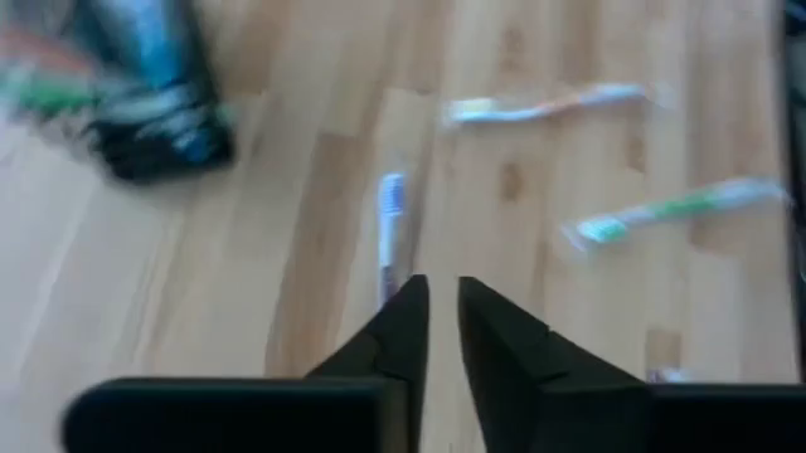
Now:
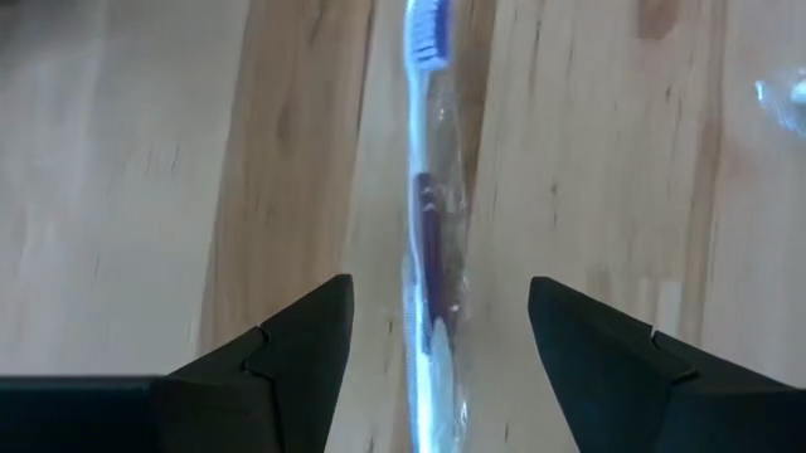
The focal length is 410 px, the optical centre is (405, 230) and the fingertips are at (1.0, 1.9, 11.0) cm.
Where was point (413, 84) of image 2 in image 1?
[383, 224]
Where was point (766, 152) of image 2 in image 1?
[570, 261]
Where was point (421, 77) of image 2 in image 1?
[388, 220]
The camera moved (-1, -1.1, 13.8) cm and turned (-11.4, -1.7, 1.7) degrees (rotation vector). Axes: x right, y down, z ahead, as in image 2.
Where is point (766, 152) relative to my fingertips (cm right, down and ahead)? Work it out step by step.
Match in image 1: (570, 261)
Lens distortion: small
With the camera's turn undone = (570, 261) rotated by (11.4, 1.7, -1.7) degrees = (585, 174)
Disparity in x = 585 - 766 = -181 px
Pixels from centre = 585 - 405 = 180 px
Depth = (focal length * move right - pixels from centre * move ahead) / disparity = (410 * (-1) - 180 * 13.8) / (-181) = (-410 - 2484) / (-181) = -2894 / (-181) = 16.0 cm
Right of the camera: about 14.3 cm
Down from the camera: about -3.1 cm
Offset = (right, down, depth) - fingertips = (14.3, -3.1, 16.0) - (1.0, 1.9, 11.0) = (13.3, -5.0, 5.0) cm
Between the fingers? no
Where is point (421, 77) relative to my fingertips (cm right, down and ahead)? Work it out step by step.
Match in image 1: (388, 220)
Lens distortion: small
With the camera's turn undone = (388, 220) rotated by (11.4, 1.7, -1.7) degrees = (398, 137)
Disparity in y = 137 - 77 = 60 px
Pixels from centre = 137 - 230 = -93 px
Depth = (focal length * move down - pixels from centre * move ahead) / disparity = (410 * (-1.1) - (-93) * 13.8) / 60 = (-451 - (-1283.4)) / 60 = 832.4 / 60 = 13.9 cm
Right of the camera = (x - centre x) * depth / focal length = (421 - 405) * 13.9 / 410 = 0.5 cm
Down from the camera = (y - centre y) * depth / focal length = (77 - 230) * 13.9 / 410 = -5.2 cm
Offset = (right, down, depth) - fingertips = (0.5, -5.2, 13.9) - (1.0, 1.9, 11.0) = (-0.5, -7.1, 2.9) cm
Between the fingers? no
